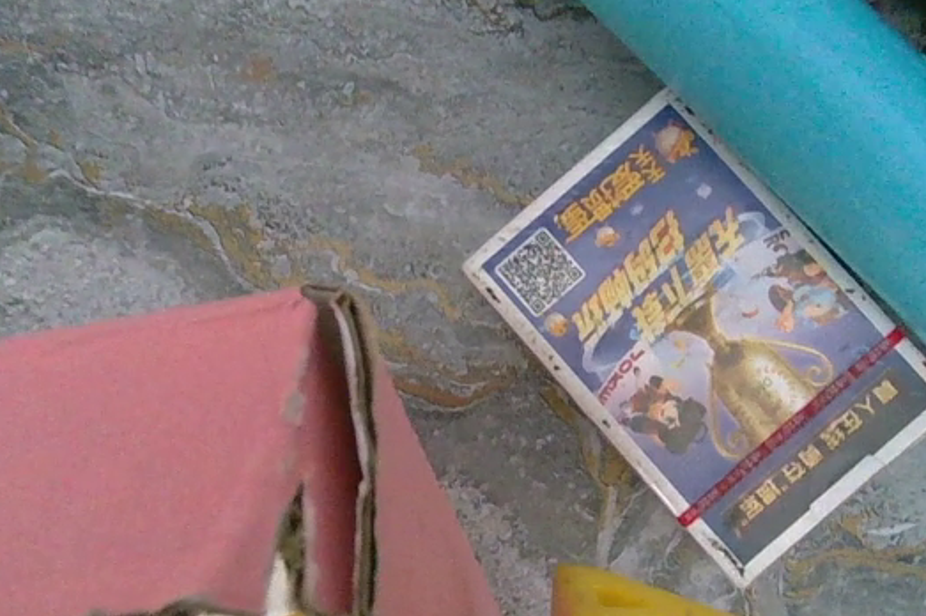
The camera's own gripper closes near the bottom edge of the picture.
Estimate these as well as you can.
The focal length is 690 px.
In my own camera frame, to point at the teal roller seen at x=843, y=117 I have to go up.
The teal roller lies ahead of the gripper tips, along the gripper axis, by 56 millimetres.
Compared with the jaws, the teal roller is off to the right.
